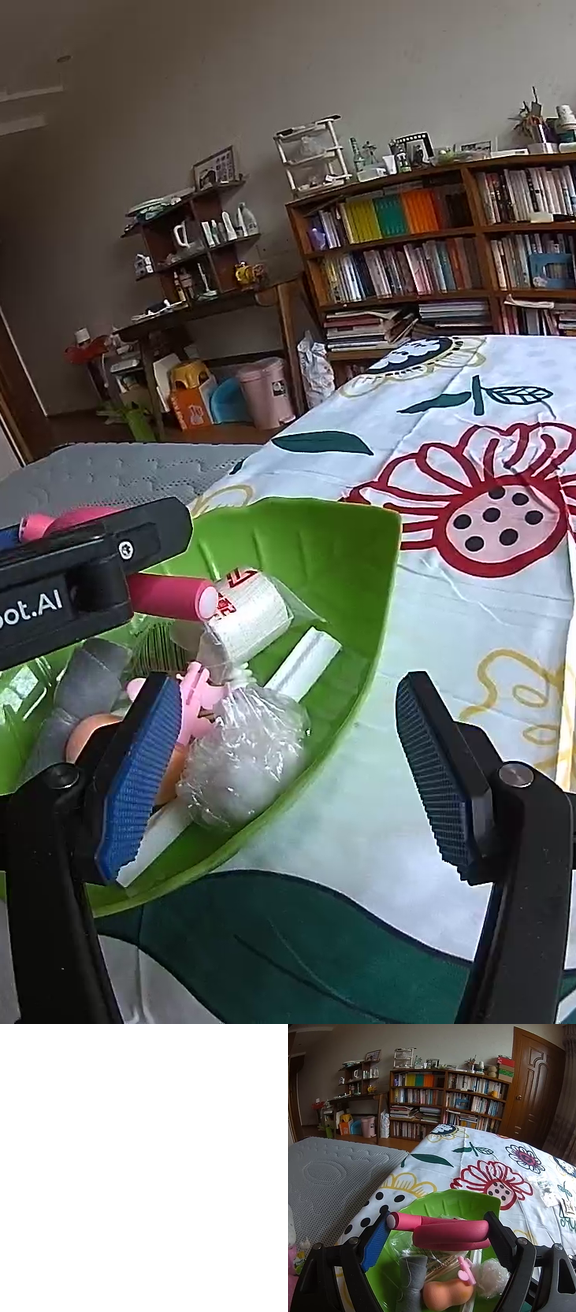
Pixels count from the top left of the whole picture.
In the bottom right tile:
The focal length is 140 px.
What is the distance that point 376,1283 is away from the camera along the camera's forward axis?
0.103 m

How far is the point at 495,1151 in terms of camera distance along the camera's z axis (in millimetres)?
404

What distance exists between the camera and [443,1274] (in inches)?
5.14

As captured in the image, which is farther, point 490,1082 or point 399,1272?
point 490,1082

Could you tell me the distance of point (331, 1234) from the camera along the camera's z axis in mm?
433

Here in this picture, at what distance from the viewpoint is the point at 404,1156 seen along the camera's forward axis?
979 millimetres

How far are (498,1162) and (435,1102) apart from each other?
5.401 ft

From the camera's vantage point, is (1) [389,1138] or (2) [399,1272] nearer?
(2) [399,1272]

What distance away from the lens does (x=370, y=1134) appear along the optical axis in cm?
209.7

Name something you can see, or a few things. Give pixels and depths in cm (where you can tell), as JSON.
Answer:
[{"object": "peach sponge", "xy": [446, 1295]}, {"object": "green tray", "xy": [459, 1202], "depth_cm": 21.0}, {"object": "bent pink foam roller", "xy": [450, 1234], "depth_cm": 9.0}]

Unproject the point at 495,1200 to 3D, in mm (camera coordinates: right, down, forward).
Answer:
(96, 49, 192)

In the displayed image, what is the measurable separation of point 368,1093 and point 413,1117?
0.852 m

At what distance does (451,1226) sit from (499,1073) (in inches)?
74.17

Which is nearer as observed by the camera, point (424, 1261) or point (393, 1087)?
point (424, 1261)

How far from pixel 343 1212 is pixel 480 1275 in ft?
2.115

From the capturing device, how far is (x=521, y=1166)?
35.0 centimetres

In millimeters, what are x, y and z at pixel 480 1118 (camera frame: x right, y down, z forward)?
(627, -662, 1681)

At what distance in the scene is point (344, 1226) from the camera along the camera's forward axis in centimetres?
48.5
